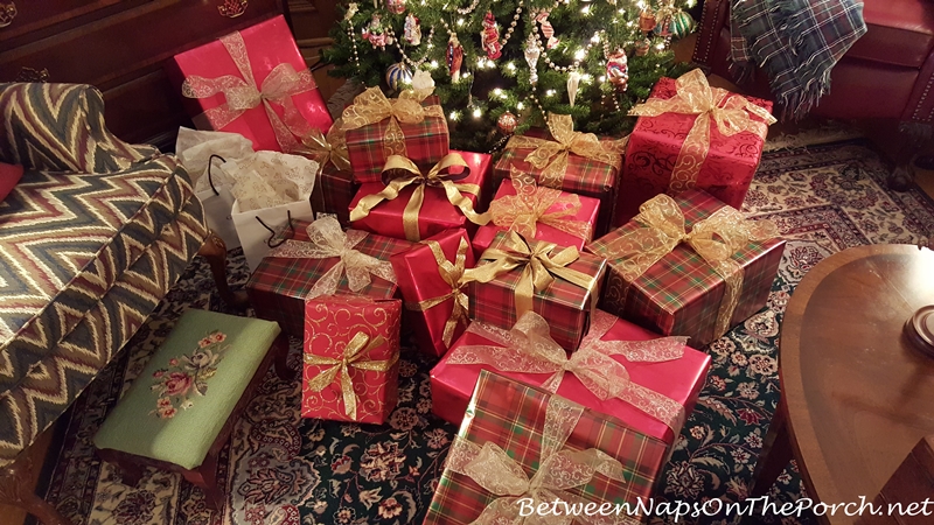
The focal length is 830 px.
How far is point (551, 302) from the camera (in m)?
1.370
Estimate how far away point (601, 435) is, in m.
1.207
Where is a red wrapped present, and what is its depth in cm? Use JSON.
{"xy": [592, 371], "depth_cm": 136.5}
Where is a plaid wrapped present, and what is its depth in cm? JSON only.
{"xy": [687, 273], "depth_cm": 150.3}
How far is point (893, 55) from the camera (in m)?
1.857
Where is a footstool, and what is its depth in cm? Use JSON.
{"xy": [190, 399], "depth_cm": 135.5}
